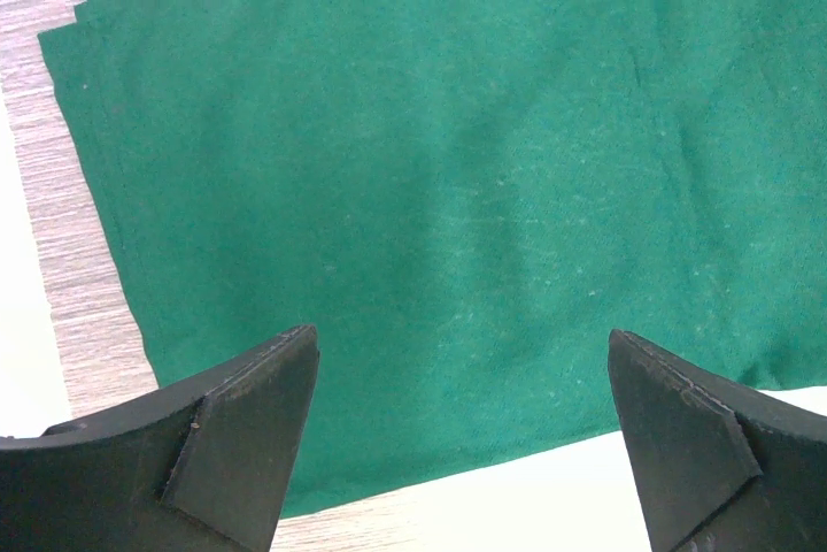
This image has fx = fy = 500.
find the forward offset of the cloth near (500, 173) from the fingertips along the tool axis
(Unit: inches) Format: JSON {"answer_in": 5.1}
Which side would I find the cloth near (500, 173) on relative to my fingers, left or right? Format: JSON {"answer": "right"}
